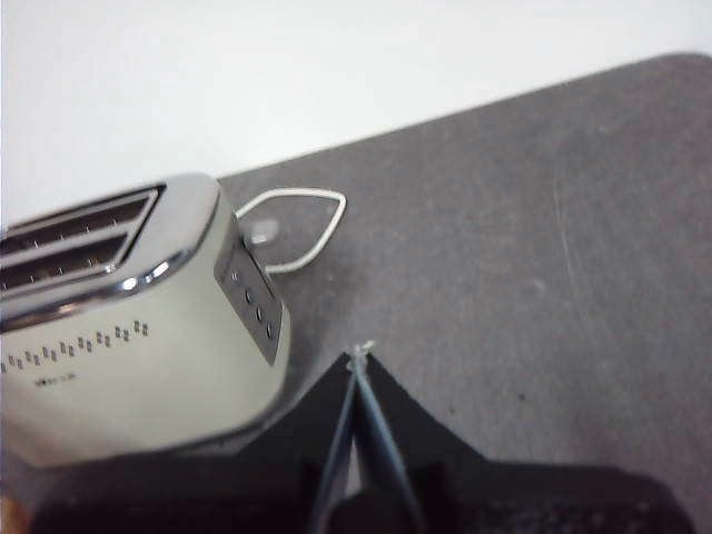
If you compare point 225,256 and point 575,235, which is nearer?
point 225,256

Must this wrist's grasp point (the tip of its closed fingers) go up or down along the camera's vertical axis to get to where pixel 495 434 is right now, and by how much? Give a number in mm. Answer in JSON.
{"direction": "down", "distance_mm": 95}

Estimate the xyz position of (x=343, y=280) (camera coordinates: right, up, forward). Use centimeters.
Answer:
(-2.4, -1.7, 54.1)

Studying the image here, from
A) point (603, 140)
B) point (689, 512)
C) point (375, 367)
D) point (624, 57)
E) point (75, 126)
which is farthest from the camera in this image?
point (75, 126)

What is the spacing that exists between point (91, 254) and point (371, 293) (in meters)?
0.257

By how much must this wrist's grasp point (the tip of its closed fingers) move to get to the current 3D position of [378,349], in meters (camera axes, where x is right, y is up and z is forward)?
(0.013, -0.051, 0.318)

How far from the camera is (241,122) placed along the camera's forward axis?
2.586 ft

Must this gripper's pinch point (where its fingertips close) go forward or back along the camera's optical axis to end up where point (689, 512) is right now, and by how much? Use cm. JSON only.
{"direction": "forward", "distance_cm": 15.7}

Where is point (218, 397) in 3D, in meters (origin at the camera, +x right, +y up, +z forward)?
(-0.110, -0.100, 0.378)

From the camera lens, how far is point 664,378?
35.6 centimetres

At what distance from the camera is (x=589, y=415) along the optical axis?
1.154 ft

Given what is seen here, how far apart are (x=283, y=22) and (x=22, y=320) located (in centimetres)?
53.9

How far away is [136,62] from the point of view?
727 mm

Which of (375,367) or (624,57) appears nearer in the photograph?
(375,367)

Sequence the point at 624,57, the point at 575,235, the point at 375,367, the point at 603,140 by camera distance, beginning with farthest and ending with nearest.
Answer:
the point at 624,57, the point at 603,140, the point at 575,235, the point at 375,367

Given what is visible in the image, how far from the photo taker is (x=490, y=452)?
0.352m

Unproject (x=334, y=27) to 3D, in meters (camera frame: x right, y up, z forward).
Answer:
(-0.043, 0.331, 0.700)

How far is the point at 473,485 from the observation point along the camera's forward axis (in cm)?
5.6

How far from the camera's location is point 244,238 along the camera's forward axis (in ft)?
1.324

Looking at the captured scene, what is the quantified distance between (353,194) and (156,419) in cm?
39.3

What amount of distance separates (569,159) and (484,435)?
0.372 m

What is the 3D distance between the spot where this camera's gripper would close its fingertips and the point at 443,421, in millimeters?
270

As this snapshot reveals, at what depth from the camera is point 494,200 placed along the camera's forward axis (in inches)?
22.58

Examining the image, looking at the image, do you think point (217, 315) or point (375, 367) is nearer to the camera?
point (375, 367)

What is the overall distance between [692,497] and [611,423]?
6.2 cm

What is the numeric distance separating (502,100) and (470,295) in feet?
1.367

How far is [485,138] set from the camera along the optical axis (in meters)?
0.689
